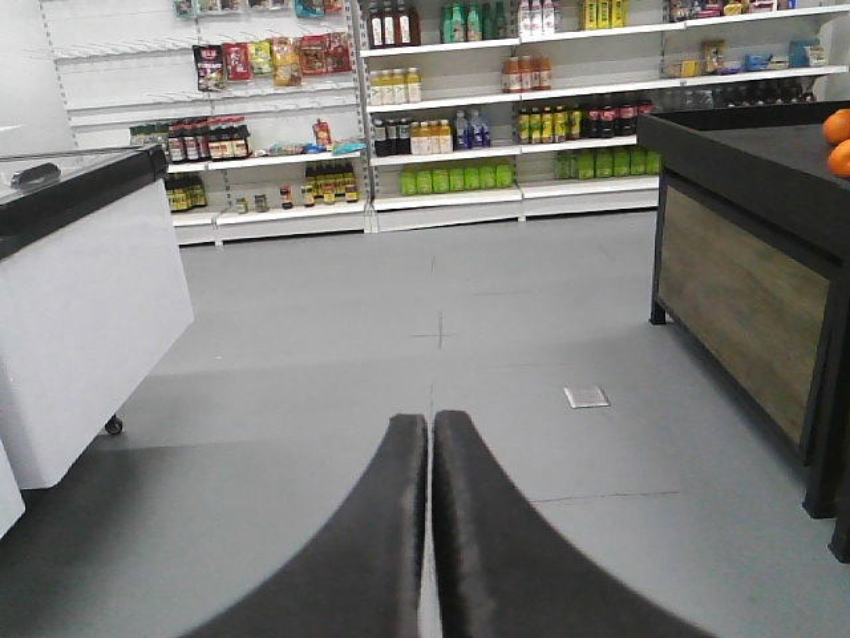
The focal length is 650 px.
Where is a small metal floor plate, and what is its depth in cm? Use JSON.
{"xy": [583, 396], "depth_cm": 198.8}
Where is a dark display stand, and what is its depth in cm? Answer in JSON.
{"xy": [743, 291], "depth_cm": 167.7}
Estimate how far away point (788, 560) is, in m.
1.323
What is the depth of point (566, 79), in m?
4.017
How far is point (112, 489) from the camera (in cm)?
174.9
